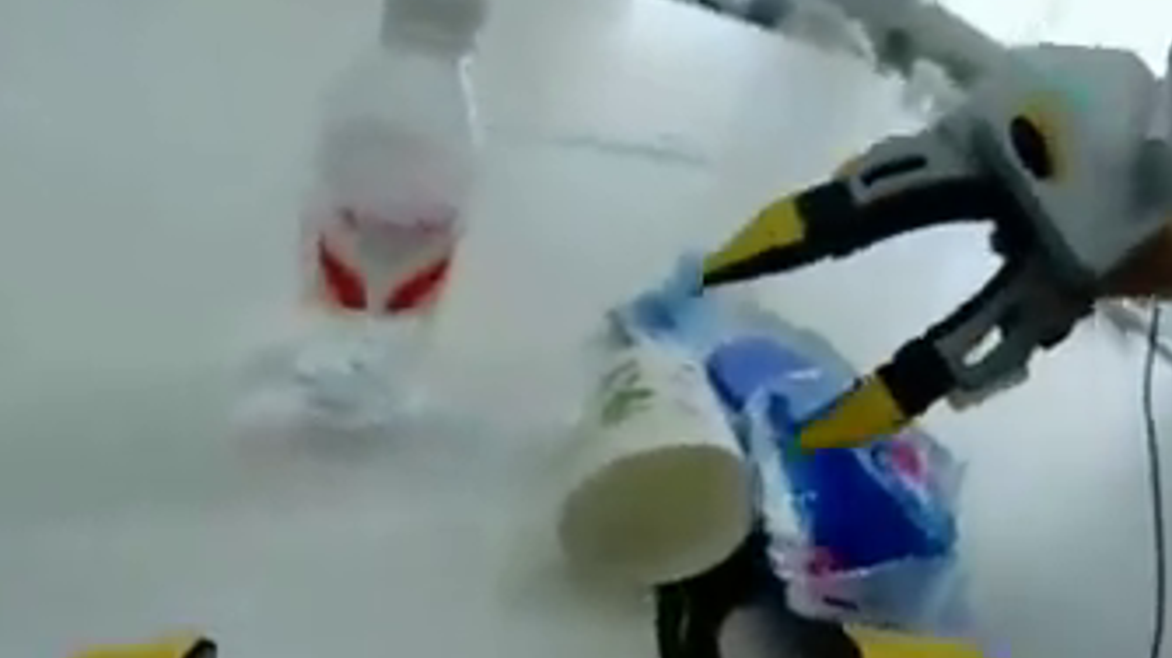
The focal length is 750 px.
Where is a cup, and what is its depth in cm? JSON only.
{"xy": [652, 516], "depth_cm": 25.2}
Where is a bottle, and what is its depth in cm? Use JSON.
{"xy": [397, 159], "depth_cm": 21.9}
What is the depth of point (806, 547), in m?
0.270
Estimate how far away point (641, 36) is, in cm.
89.3
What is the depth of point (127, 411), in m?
0.269
